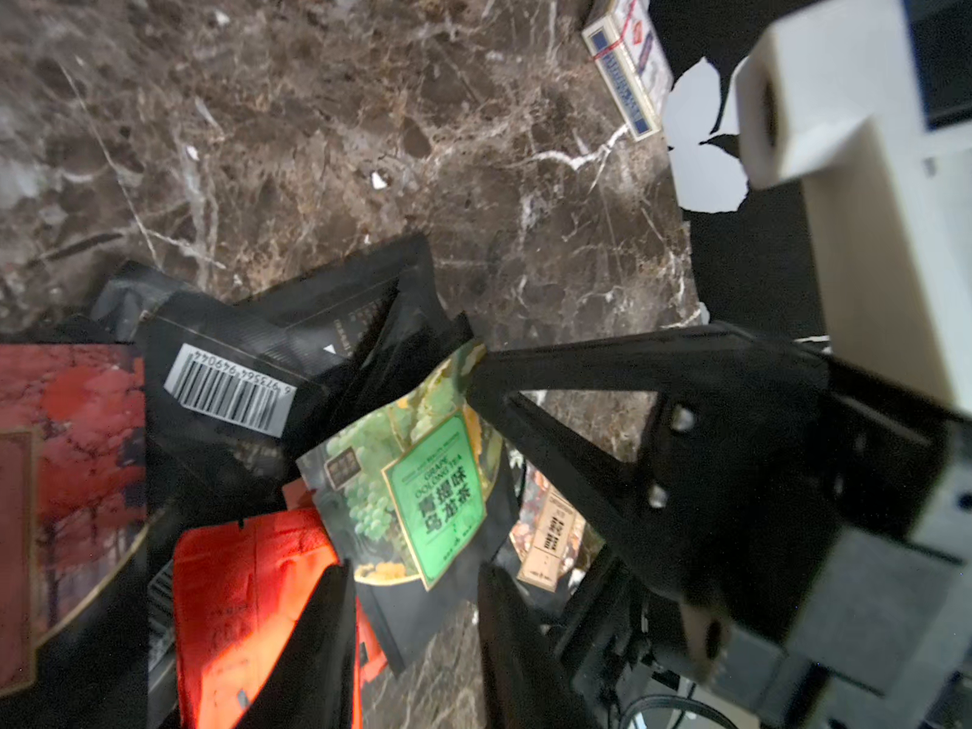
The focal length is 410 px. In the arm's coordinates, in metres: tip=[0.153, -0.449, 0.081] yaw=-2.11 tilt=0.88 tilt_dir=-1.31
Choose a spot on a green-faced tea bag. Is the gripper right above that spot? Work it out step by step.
Green-faced tea bag: at (424, 480)
Where the gripper would land: (343, 541)
Offset right in the image ~ 0.026 m
Offset up in the image ~ 0.015 m
Image right, in the arm's axes = (cos(yaw), sin(yaw)) = (cos(-2.11), sin(-2.11)) = (-0.513, -0.858)
Image up, in the arm's axes = (-sin(yaw), cos(yaw)) = (0.858, -0.513)
Move = offset right * image right + offset up * image up = 0.026 * (-0.513, -0.858) + 0.015 * (0.858, -0.513) = (0.000, -0.030) m
Target = tip + move = (0.153, -0.449) + (0.000, -0.030) = (0.153, -0.479) m
Distance to move = sqrt(0.000**2 + (-0.030)**2) = 0.030 m
Lined up (within 0.02 m)? 0.030 >= 0.02, so no
